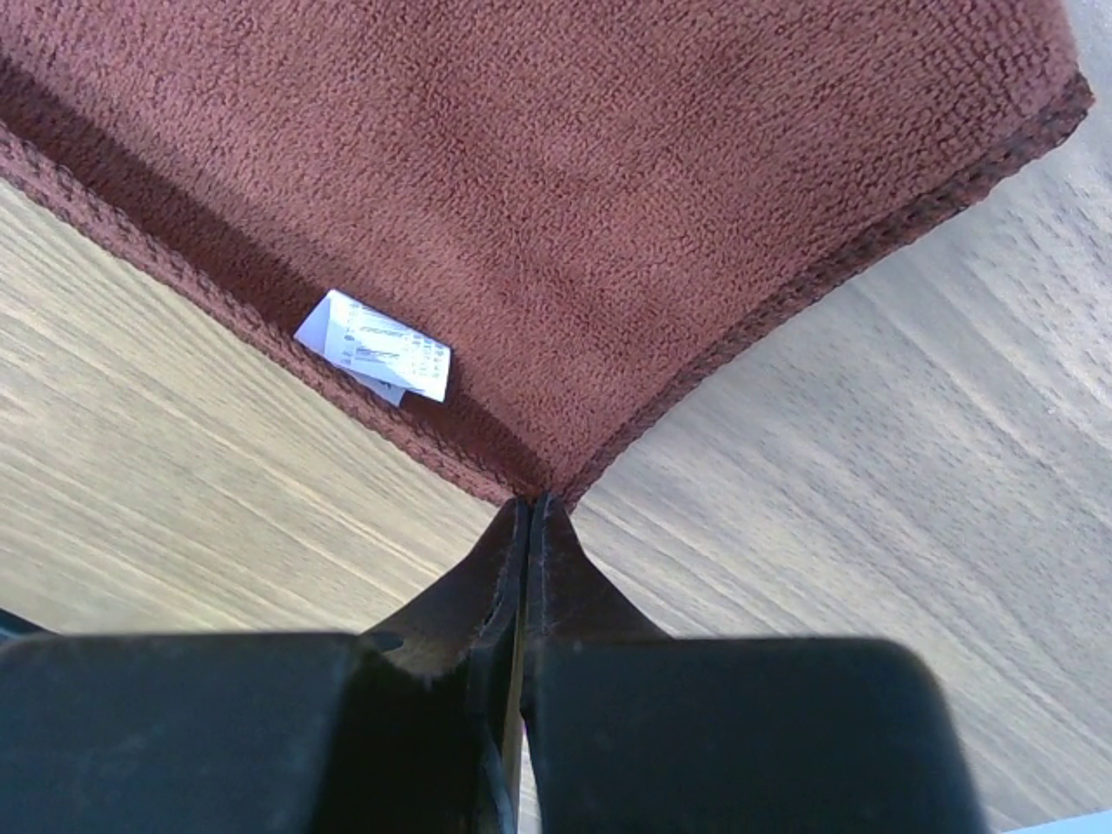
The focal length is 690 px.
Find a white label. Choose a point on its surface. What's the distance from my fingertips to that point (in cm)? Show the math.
Where the fingertips would meet: at (535, 511), depth ≈ 14.9 cm
White label: at (377, 344), depth ≈ 14.3 cm
Forward = object depth - fingertip depth = 14.3 - 14.9 = -0.6 cm
Right of the fingertips ≈ -3.3 cm
Down from the fingertips ≈ -3.5 cm
Total distance = sqrt(forward^2 + right^2 + down^2) = sqrt((-0.6)^2 + (-3.3)^2 + (-3.5)^2) = 4.8 cm
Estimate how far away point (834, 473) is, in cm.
15.7
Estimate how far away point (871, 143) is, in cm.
11.0
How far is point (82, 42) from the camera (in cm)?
11.6
